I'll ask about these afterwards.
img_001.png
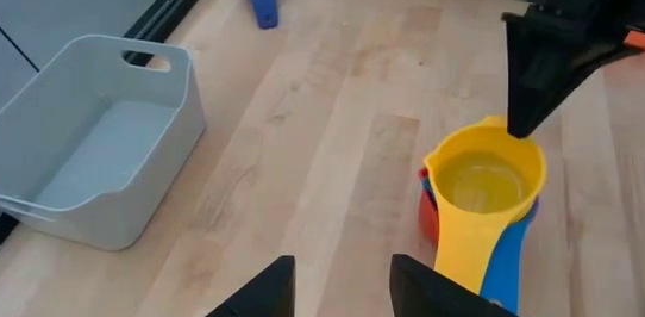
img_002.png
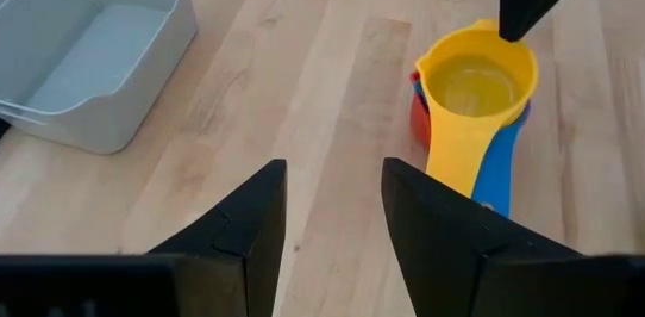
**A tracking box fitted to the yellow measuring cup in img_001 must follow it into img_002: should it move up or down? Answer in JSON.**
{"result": "up"}

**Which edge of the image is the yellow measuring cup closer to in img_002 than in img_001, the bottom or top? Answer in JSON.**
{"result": "top"}

